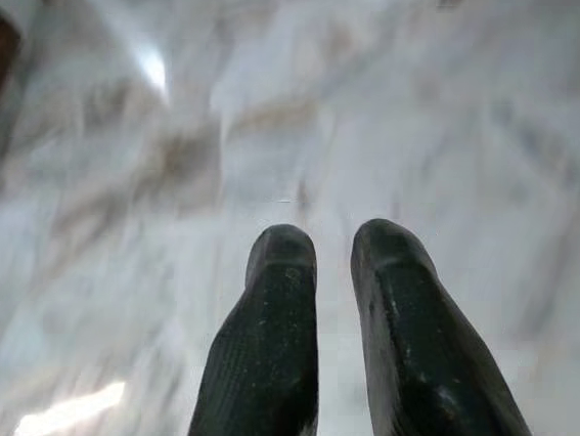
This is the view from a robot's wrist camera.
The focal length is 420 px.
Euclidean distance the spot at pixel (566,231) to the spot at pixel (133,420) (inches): 37.5
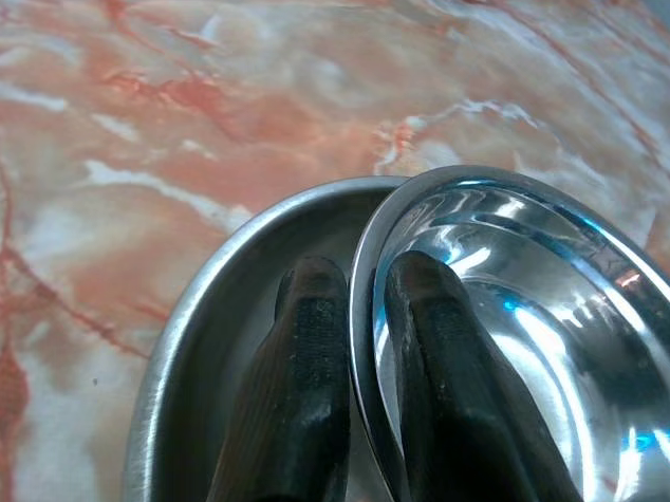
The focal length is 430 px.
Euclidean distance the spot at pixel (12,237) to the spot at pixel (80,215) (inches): 0.9
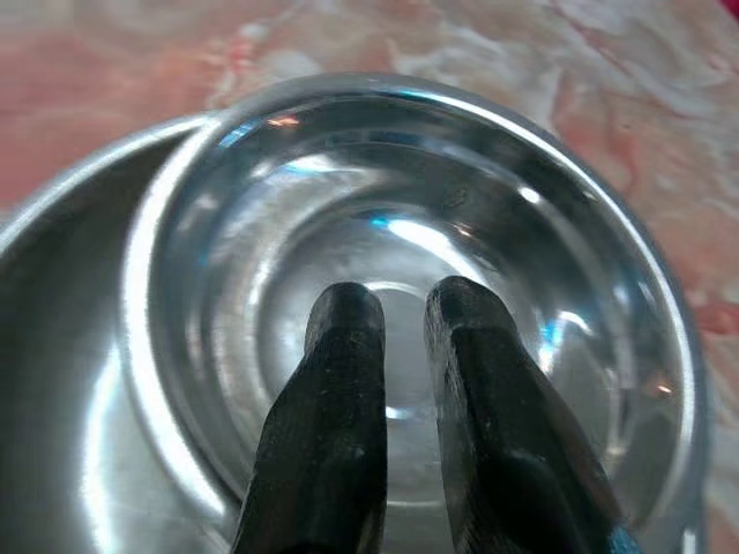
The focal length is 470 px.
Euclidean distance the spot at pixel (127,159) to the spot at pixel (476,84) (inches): 7.2
